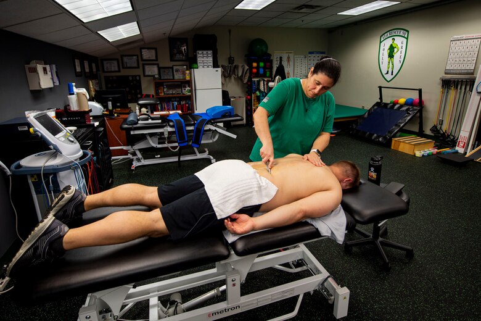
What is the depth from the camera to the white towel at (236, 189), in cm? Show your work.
Opposite edges: (217, 217), (276, 187)
Real span across the view ≈ 31.2 cm
Apparent span = sqrt((276 - 217)^2 + (217 - 187)^2) = 66 px
Focal length ≈ 270 px
Distance = focal length * real span / apparent span = 270 * 31.2 / 66 = 127.6 cm
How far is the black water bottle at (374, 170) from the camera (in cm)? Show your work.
Opposite edges: (376, 155), (374, 183)
Real span across the view ≈ 22.1 cm
Apparent span = sqrt((376 - 374)^2 + (183 - 155)^2) = 28 px
Distance = focal length * real span / apparent span = 270 * 22.1 / 28 = 213.1 cm
